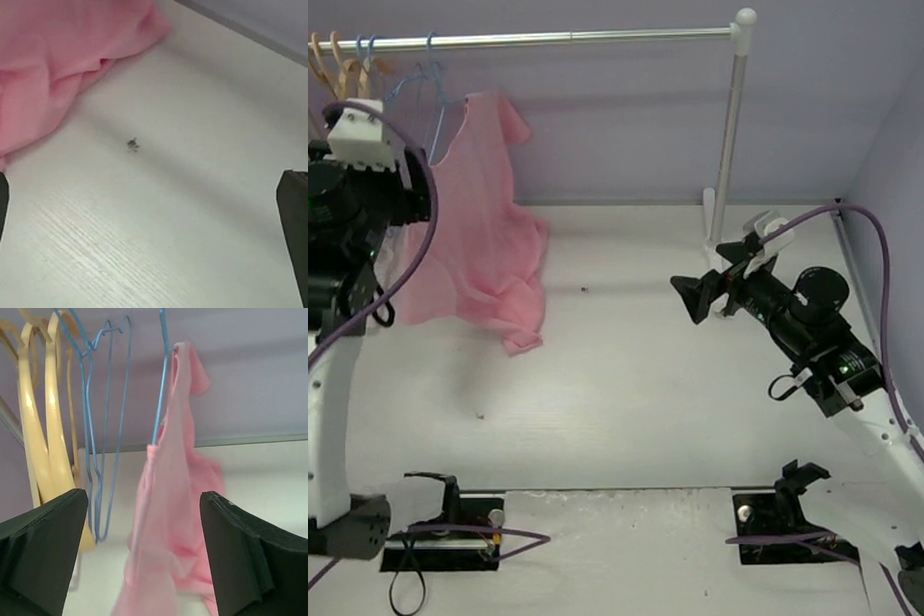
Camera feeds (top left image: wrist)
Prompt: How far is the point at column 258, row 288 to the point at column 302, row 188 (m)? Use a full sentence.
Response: The point at column 302, row 188 lies at a distance from the point at column 258, row 288 of about 0.388 meters.

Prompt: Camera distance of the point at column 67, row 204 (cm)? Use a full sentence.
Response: The camera sees the point at column 67, row 204 at a depth of 54.1 centimeters.

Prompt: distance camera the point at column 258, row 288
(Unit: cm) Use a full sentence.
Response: The depth of the point at column 258, row 288 is 49.1 centimeters.

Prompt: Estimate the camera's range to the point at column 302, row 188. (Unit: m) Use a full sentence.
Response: The point at column 302, row 188 has a depth from the camera of 0.130 meters.

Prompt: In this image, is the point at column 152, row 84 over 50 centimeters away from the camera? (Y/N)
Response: Y

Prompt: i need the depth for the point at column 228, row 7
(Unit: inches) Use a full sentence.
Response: The point at column 228, row 7 appears at a camera distance of 29.1 inches.

